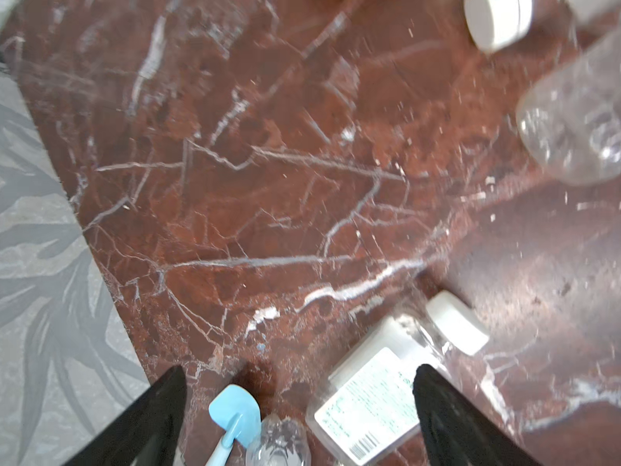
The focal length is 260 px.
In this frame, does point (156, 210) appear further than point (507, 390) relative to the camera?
Yes

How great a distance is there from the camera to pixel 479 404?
220mm

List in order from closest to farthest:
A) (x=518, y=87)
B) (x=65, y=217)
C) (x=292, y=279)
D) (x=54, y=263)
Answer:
(x=518, y=87), (x=292, y=279), (x=54, y=263), (x=65, y=217)

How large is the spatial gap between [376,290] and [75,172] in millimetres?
403

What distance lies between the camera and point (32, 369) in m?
0.315

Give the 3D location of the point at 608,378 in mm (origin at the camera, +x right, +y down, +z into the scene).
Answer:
(207, 95, 191)

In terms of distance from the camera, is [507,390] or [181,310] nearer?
[507,390]

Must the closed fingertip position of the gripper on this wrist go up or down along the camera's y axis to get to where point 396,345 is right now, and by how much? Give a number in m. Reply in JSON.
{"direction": "down", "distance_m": 0.025}

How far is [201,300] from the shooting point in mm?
299

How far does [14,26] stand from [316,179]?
0.458 meters

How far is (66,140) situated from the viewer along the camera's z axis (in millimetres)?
331

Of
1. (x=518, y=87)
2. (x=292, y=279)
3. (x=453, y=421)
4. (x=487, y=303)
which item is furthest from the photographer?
(x=292, y=279)

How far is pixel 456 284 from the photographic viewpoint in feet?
0.694

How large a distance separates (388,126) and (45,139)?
0.448 m

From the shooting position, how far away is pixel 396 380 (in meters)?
0.196

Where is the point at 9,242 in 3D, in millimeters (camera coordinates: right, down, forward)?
(-407, 11, 337)

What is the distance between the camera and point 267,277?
0.265 meters

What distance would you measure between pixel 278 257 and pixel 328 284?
0.055 meters

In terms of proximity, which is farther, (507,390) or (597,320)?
(507,390)

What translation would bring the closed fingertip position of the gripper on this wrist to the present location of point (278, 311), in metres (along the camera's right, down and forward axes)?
(-0.029, 0.024, 0.173)

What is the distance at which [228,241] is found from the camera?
0.900 ft

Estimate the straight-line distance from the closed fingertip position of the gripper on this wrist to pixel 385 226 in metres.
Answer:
0.154

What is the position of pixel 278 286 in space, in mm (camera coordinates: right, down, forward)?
(-33, 51, 264)

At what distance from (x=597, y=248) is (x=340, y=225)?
173 mm

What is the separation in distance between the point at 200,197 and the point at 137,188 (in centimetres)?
9.2

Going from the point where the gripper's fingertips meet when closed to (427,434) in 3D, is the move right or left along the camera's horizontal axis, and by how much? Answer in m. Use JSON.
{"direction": "right", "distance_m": 0.042}

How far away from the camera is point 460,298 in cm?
21.2
